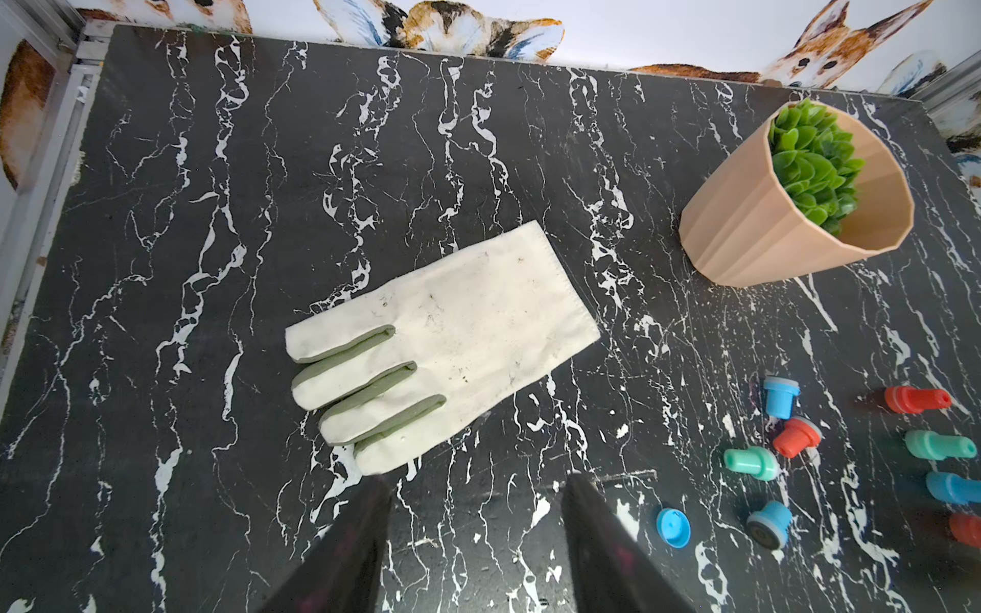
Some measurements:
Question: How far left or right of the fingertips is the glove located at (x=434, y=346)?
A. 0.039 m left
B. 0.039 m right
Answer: A

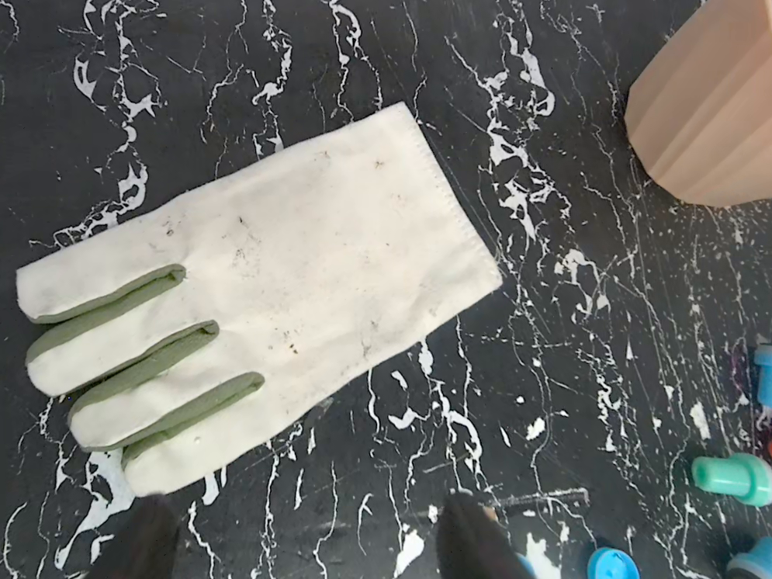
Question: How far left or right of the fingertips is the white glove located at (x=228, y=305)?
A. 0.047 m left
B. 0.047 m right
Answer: A

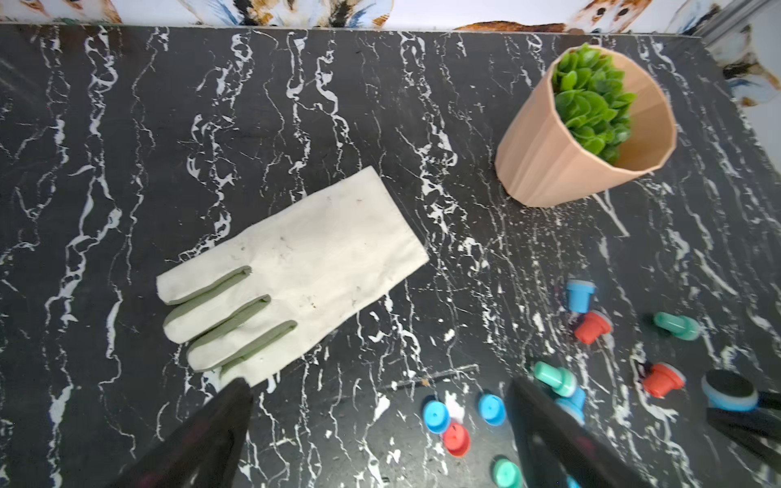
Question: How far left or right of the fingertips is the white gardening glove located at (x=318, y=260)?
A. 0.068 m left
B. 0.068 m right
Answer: A

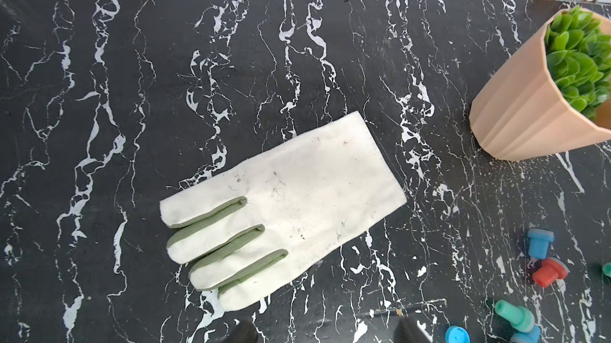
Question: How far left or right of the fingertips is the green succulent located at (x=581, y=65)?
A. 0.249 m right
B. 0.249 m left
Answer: A

